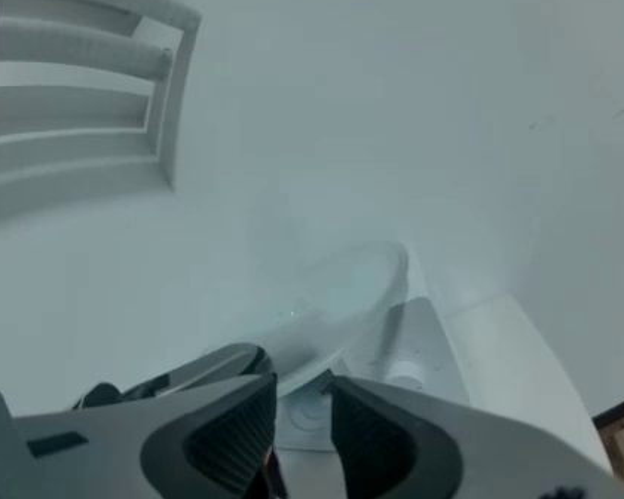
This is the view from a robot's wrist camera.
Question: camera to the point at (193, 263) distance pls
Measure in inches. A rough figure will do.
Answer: I'd estimate 29 inches.

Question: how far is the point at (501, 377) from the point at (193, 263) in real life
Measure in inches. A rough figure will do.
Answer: Around 35 inches.

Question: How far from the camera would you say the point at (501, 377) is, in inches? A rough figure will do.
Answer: Estimated at 11 inches.

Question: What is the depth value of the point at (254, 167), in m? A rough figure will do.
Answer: I'd estimate 0.62 metres.

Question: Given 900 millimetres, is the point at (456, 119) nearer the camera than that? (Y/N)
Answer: Y

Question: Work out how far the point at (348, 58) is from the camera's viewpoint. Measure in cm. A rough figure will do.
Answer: 44 centimetres.

